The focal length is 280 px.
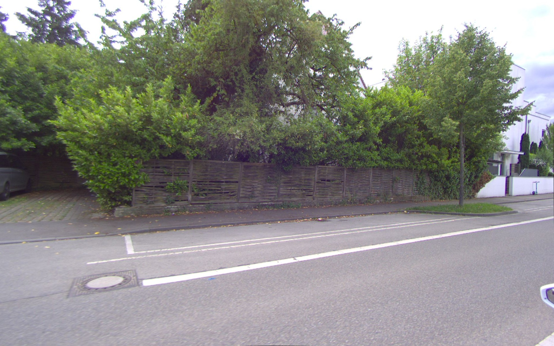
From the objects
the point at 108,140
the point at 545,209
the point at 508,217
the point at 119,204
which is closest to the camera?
the point at 108,140

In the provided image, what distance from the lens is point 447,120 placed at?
11.7 metres

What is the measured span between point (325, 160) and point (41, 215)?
1034 cm

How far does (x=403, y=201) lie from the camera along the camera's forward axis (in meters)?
14.6

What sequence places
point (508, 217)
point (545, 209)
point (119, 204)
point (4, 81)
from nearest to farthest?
point (119, 204) → point (508, 217) → point (4, 81) → point (545, 209)

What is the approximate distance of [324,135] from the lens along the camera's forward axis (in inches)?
498

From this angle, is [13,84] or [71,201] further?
[13,84]

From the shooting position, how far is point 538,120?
44993 mm

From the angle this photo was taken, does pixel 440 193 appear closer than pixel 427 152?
No

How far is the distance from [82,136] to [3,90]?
8.62m

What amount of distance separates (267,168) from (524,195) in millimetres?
22636

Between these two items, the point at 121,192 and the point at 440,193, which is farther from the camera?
the point at 440,193

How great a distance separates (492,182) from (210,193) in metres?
22.2

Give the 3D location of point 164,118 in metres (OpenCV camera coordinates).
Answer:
(-3.54, -1.69, 8.78)

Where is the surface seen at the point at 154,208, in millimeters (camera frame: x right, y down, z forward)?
(-4046, 1041, 9200)

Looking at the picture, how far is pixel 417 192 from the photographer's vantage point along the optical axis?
659 inches

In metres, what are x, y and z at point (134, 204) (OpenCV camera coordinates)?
(-4.58, 0.90, 8.98)

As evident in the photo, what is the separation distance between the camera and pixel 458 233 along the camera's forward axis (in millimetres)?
7589

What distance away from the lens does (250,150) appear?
10.8 meters

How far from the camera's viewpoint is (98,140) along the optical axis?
815cm

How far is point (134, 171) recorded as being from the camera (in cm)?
890

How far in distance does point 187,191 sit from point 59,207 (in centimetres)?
427

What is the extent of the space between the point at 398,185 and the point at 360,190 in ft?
9.57
